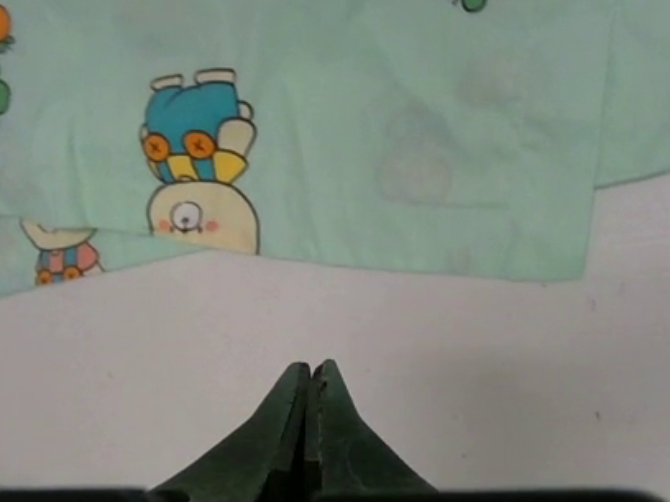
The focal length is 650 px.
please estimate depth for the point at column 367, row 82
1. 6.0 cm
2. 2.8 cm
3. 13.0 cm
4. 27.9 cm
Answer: 4
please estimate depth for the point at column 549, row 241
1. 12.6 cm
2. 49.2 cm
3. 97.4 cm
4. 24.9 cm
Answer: 4
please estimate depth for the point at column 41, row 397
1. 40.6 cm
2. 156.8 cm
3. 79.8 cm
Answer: 1
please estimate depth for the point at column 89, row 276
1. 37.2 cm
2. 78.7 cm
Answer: 1
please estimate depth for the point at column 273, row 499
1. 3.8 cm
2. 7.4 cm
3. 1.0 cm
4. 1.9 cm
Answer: 2
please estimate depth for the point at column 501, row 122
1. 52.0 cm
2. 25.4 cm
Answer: 2
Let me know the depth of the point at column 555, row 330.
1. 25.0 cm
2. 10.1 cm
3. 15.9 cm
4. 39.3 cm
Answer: 1
